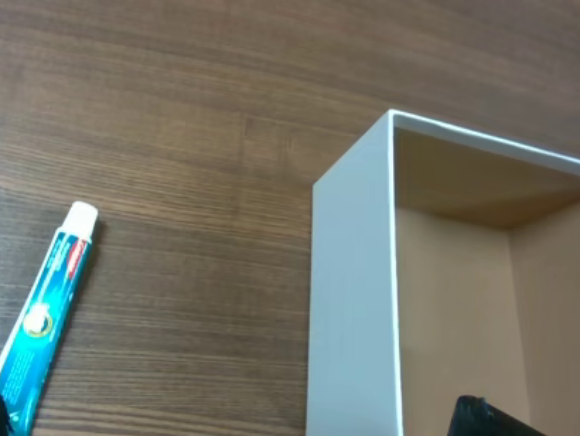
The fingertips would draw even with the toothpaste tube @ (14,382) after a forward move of 12 cm.
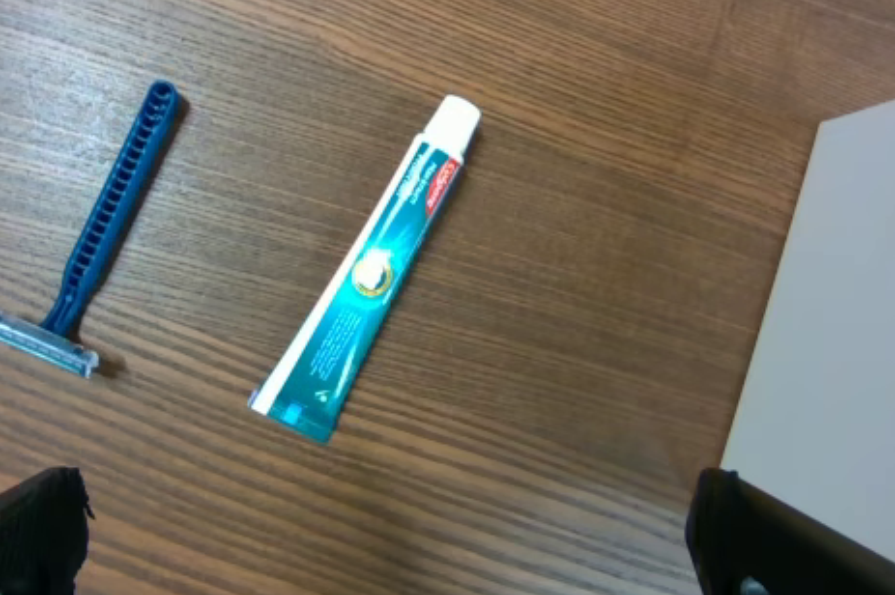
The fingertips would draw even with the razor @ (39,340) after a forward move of 12 cm.
